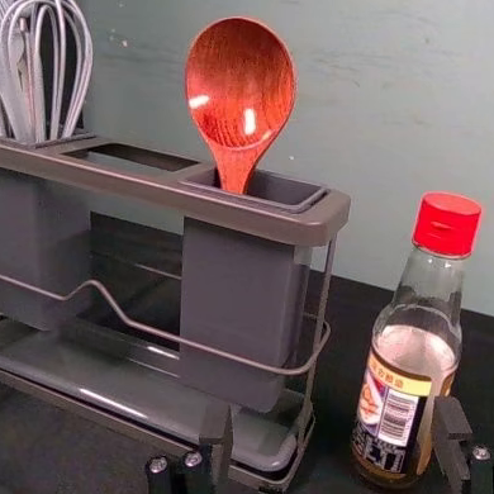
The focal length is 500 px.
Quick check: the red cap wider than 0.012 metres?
Yes.
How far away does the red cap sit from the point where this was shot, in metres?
Approximately 0.228 metres.
